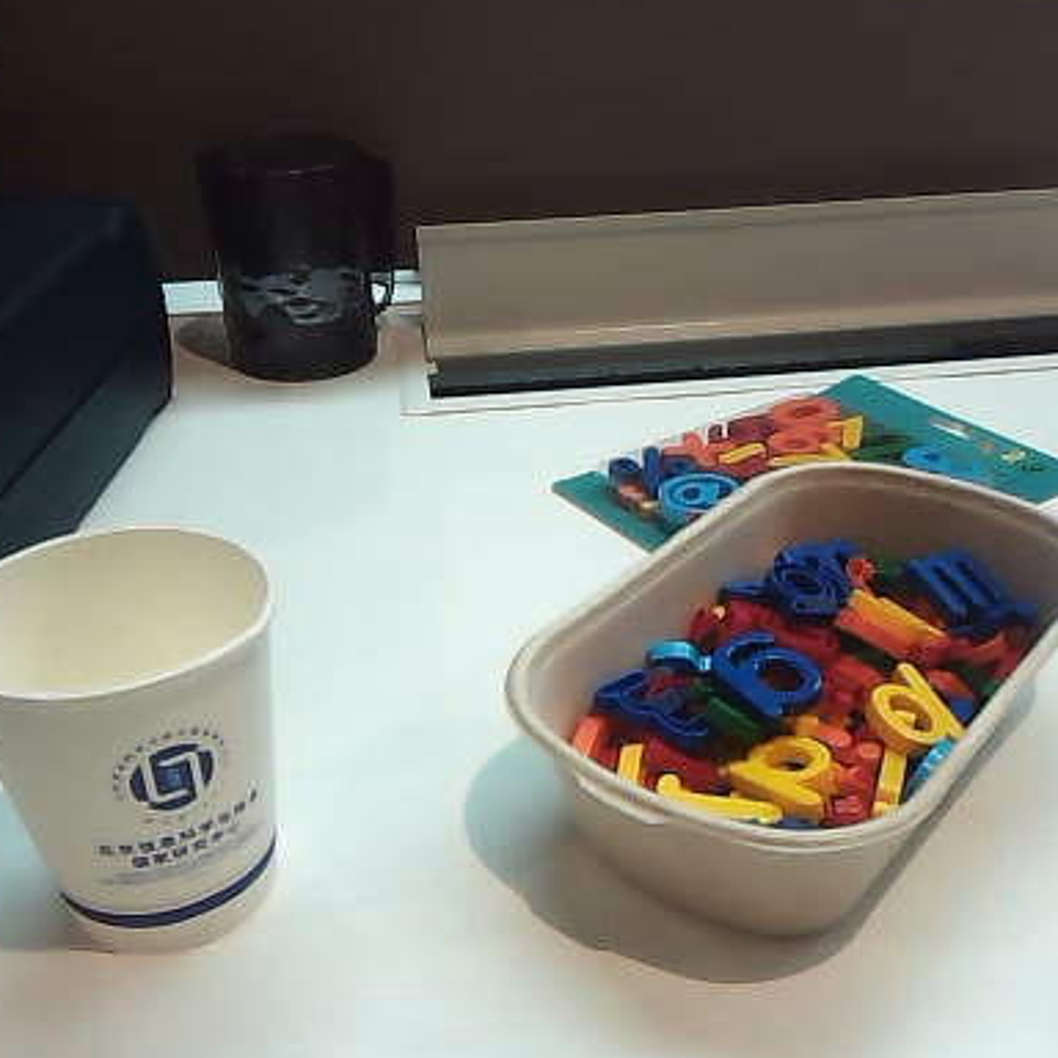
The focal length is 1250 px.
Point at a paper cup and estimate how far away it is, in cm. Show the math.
Location: (100, 659)
Endpoints: (94, 533), (105, 946)
Size in the image = √((105 − 94)² + (946 − 533)²) = 413 px
Actual size ≈ 10.1 cm
Distance from the camera = focal length × actual size / size in the image = 1250 × 10.1 / 413 = 30.6 cm
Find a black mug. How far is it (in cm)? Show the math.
Location: (301, 213)
Endpoints: (288, 136), (328, 375)
Size in the image = √((328 − 288)² + (375 − 136)²) = 242 px
Actual size ≈ 11.7 cm
Distance from the camera = focal length × actual size / size in the image = 1250 × 11.7 / 242 = 60.4 cm
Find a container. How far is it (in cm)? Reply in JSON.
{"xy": [742, 874], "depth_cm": 28.4}
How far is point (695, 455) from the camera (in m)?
0.507
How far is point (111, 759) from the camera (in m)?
0.266
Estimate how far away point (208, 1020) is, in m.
0.291
